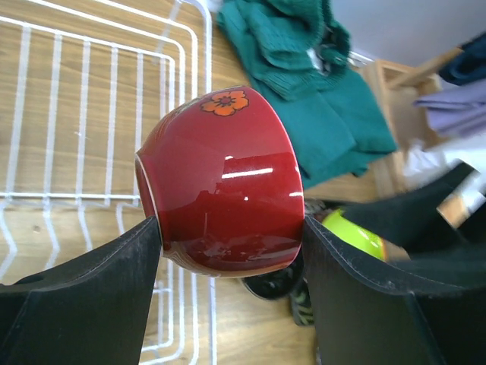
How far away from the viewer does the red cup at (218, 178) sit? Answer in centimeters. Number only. 13
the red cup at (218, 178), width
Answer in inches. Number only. 3
